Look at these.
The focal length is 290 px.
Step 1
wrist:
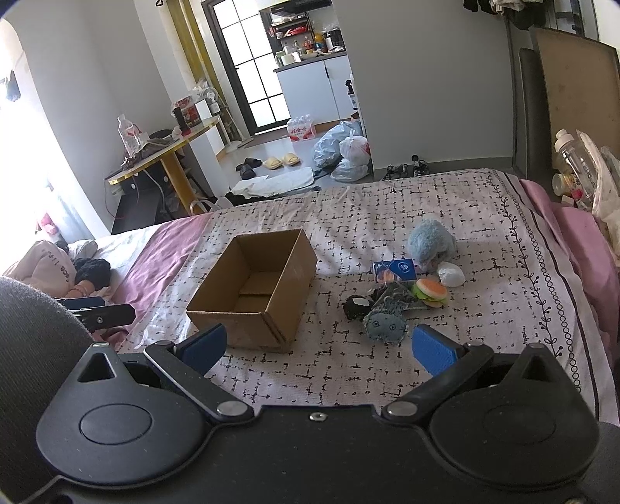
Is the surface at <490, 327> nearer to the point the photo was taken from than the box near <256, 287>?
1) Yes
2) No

1) Yes

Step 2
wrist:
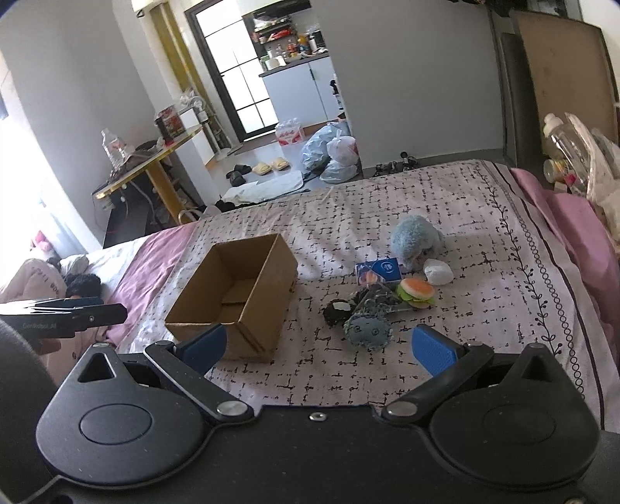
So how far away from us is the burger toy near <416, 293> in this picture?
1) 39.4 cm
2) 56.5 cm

1) 39.4 cm

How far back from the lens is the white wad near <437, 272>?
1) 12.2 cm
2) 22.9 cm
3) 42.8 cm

3) 42.8 cm

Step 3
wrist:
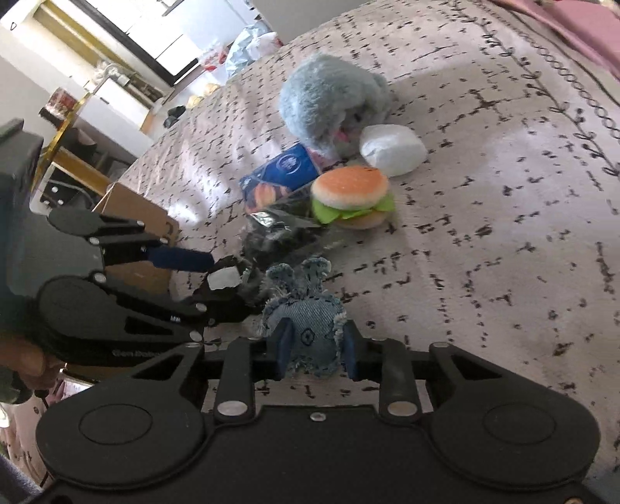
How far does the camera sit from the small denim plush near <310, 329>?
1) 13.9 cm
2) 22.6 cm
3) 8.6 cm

1) 13.9 cm

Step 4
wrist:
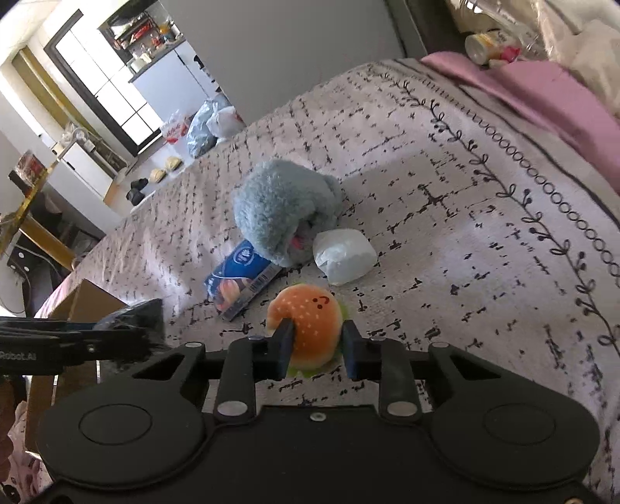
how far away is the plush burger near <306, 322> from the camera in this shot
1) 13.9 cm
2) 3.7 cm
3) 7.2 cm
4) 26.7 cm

1) 13.9 cm

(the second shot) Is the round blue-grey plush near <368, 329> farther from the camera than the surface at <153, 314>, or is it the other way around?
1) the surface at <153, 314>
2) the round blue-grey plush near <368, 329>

1) the surface at <153, 314>

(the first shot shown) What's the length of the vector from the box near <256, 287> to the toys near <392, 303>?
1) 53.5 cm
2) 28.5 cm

2) 28.5 cm

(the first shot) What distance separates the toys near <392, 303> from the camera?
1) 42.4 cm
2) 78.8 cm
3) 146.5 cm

1) 42.4 cm

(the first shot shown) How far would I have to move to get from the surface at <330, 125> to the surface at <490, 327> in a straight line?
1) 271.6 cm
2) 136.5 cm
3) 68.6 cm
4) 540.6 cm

1) 271.6 cm

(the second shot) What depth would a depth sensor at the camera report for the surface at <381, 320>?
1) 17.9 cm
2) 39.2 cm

2) 39.2 cm

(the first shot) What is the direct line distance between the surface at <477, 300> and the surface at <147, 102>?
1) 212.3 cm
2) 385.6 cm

1) 212.3 cm

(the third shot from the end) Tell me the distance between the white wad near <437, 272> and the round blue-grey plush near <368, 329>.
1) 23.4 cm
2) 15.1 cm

2) 15.1 cm

